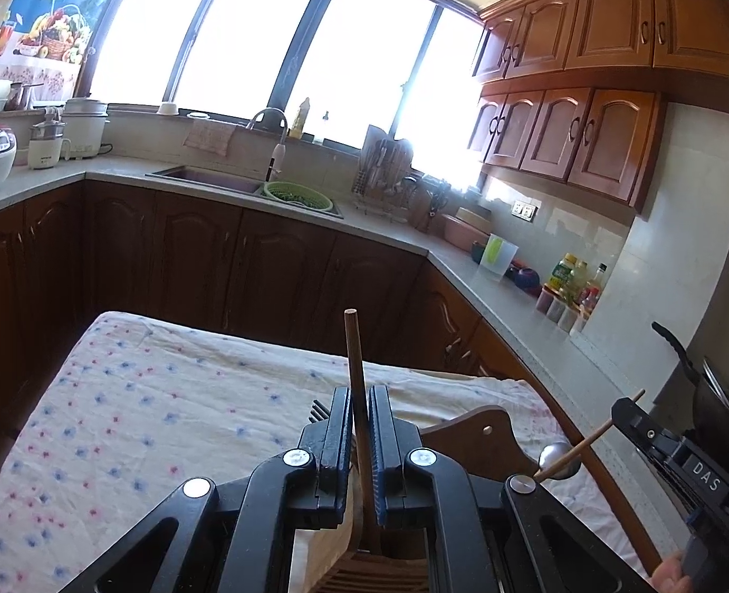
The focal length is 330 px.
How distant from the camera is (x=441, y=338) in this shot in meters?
1.022

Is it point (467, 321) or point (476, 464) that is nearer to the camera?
point (476, 464)

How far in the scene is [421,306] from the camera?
120.8 centimetres

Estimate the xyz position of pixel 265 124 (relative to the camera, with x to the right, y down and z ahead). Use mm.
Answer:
(-496, -879, 1437)

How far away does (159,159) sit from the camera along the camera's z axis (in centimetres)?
134.2

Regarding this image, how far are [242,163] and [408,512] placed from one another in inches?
65.84

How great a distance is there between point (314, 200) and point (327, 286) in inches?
14.99

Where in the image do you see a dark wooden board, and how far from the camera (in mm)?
(483,439), 176 mm

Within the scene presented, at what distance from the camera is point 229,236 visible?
1094 mm

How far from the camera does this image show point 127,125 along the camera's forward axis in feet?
4.032

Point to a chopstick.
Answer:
[355, 368]

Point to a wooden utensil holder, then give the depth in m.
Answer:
(367,568), 0.131 m

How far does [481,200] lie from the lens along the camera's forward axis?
6.317 feet

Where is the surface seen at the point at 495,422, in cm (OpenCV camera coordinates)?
(7.9, 7.5, 17.4)

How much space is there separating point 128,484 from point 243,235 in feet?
3.334

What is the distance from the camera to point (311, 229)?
114.8cm

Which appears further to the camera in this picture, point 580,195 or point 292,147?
point 292,147

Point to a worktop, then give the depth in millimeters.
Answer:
(124,405), 262 millimeters

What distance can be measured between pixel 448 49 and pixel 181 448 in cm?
221.1

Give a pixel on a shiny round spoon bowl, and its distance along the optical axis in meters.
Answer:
[557,458], 0.186 meters

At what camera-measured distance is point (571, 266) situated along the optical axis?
1.093 meters

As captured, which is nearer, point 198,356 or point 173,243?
point 198,356
